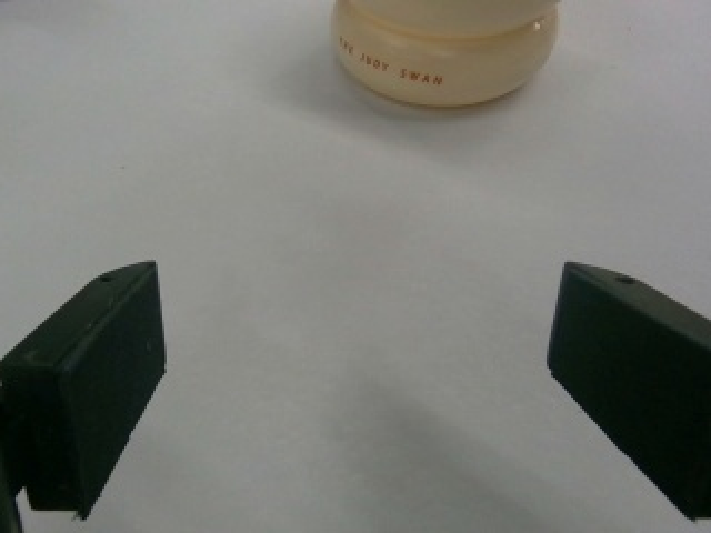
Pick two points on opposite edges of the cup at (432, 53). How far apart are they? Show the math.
Physical span ≈ 8.9 cm
Edge pixels: (338, 53), (547, 53)
Span in the image = 547 − 338 = 209 px
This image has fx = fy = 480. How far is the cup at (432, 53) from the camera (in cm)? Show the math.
Depth = focal length × physical span ÷ span in the image = 480 × 8.9 ÷ 209 = 20.4 cm
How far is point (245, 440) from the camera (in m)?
0.139
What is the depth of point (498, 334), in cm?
15.4
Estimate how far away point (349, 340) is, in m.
0.155
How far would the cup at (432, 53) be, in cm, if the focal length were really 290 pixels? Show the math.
Depth = focal length × physical span ÷ span in the image = 290 × 8.9 ÷ 209 = 12.3 cm
